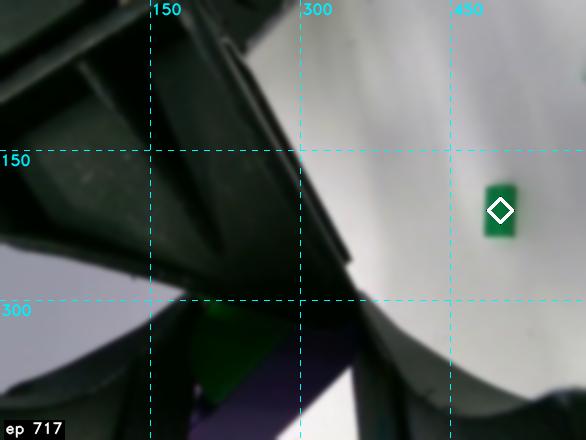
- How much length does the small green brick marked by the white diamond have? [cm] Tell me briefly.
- Best guess, 3.1 cm.
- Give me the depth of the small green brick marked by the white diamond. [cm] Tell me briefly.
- Maybe 29.2 cm.
